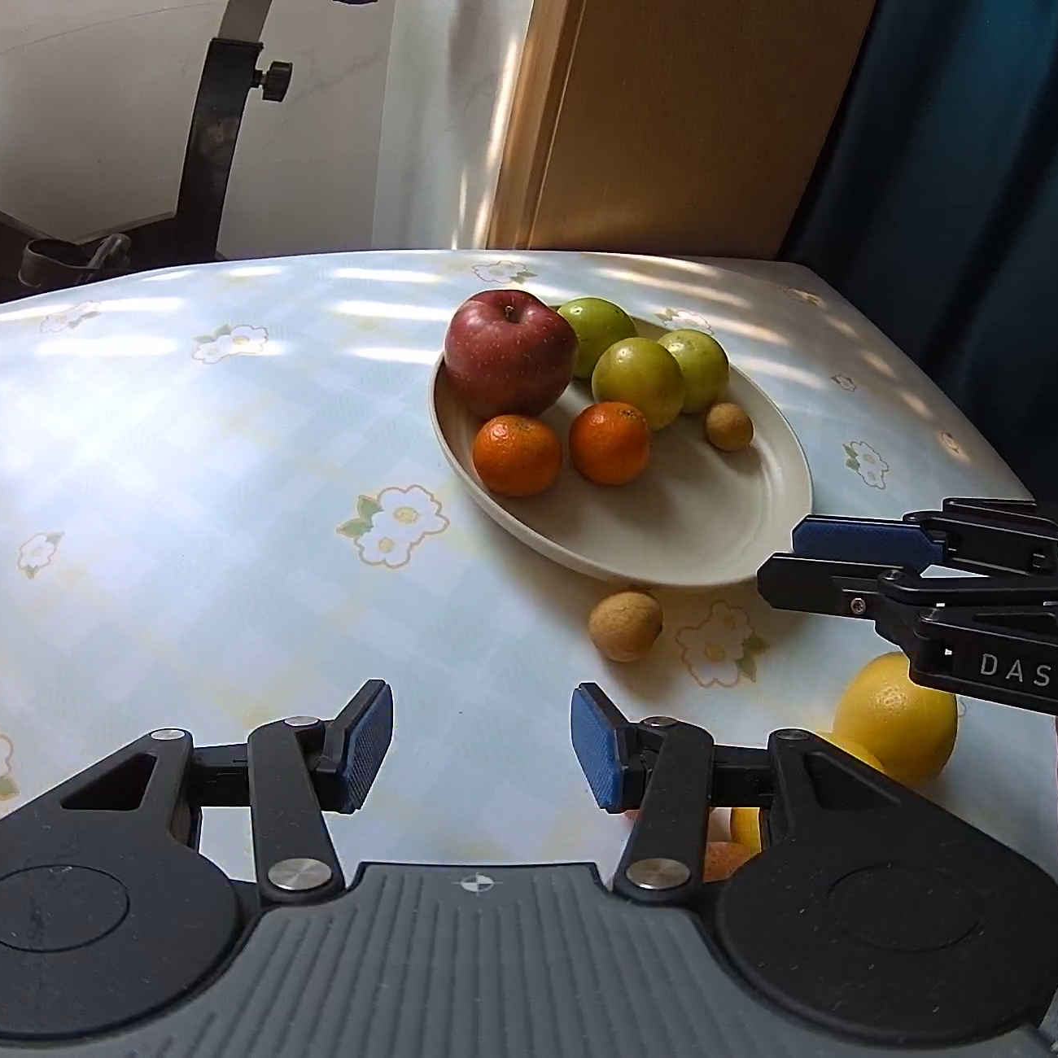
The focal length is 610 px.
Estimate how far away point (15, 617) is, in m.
0.196
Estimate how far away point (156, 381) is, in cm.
29.0
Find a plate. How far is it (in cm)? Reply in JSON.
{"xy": [704, 516], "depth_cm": 28.0}
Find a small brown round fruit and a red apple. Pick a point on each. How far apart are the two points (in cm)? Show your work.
Small brown round fruit: pixel (622, 622), depth ≈ 21.5 cm
Red apple: pixel (510, 351), depth ≈ 24.9 cm
Gap across the image ≈ 11.7 cm
Depth gap = 24.9 - 21.5 = 3.4 cm
Distance = √(gap across the image² + depth gap²) = √(11.7² + 3.4²) = 12.2 cm
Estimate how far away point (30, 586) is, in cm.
20.5
